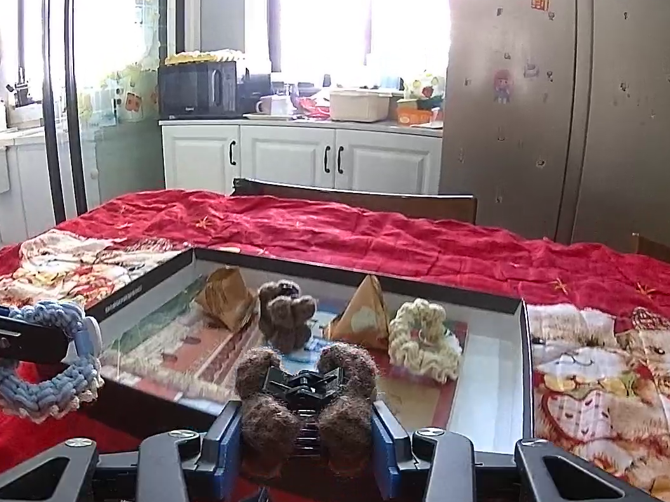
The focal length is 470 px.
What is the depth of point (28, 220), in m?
2.533
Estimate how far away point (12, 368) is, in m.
0.193
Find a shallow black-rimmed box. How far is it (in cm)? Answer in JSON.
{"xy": [145, 317], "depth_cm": 40.0}
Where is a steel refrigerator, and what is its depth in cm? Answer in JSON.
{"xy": [587, 65], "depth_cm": 108.0}
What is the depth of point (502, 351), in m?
0.351
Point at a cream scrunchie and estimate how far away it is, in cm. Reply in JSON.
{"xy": [431, 354], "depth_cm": 31.7}
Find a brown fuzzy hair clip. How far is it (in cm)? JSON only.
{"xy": [272, 429], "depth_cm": 12.4}
